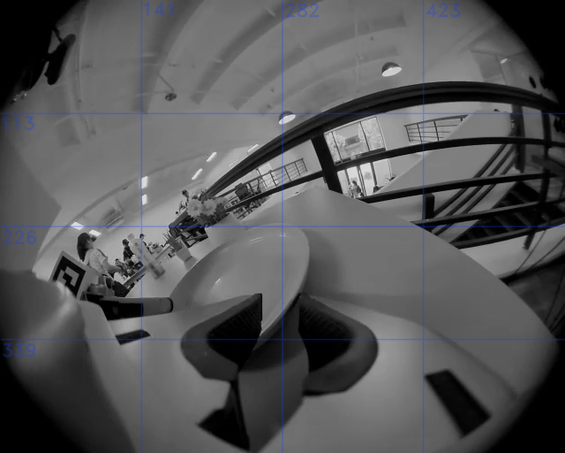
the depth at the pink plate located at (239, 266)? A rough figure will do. 0.2 meters
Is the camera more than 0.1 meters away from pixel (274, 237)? yes
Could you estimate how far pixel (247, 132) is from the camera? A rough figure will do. 3.9 meters
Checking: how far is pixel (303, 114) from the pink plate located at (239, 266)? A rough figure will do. 6.7 meters
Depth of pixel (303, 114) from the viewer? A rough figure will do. 4.6 meters
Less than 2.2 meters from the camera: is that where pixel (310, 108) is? no
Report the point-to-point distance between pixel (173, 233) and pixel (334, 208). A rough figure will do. 4.7 meters
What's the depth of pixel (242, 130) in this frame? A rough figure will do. 3.7 meters
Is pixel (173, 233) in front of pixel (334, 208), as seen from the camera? no
